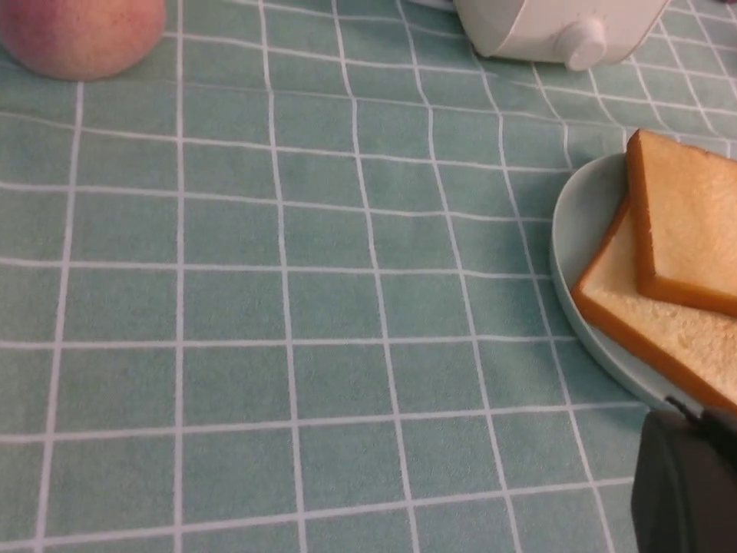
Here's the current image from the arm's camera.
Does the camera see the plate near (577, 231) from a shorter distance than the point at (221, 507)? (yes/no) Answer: No
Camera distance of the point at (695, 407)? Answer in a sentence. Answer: From the lens, the point at (695, 407) is about 0.370 meters away.
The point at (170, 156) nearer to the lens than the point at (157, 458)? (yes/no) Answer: No
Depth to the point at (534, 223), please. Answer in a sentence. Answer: The point at (534, 223) appears at a camera distance of 0.420 meters.
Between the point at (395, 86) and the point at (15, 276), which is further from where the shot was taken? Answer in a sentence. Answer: Comparing the point at (395, 86) and the point at (15, 276), the more distant object is the point at (395, 86).
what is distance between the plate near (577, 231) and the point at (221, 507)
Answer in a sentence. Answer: As the crow flies, the plate near (577, 231) to the point at (221, 507) is 0.259 meters.
